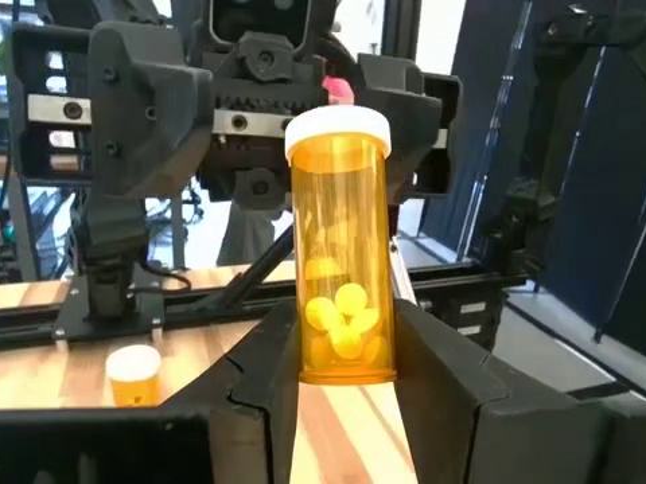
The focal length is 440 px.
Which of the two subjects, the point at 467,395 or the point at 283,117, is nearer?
the point at 467,395

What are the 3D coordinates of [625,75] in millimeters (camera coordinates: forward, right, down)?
(2105, 1411, -778)

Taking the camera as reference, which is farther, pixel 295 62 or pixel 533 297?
pixel 533 297

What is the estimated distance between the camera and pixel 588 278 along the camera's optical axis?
2.325m

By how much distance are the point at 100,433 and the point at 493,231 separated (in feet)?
2.480

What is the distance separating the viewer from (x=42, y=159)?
0.511ft

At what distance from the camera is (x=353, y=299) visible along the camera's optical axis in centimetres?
9.2

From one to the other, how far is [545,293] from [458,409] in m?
2.894

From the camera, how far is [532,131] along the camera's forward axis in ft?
2.204

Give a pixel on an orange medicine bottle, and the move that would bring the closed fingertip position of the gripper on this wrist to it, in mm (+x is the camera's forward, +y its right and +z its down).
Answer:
(339, 256), offset (-16, -1, -17)

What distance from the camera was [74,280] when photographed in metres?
0.594

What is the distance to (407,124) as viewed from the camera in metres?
0.137

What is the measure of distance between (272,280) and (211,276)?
0.333ft

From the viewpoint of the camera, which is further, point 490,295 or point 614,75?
point 614,75

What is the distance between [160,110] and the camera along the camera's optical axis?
129 millimetres

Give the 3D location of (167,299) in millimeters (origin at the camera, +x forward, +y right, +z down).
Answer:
(580, -212, 78)

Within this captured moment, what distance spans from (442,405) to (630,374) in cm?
236.9

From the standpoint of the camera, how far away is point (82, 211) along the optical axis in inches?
17.97
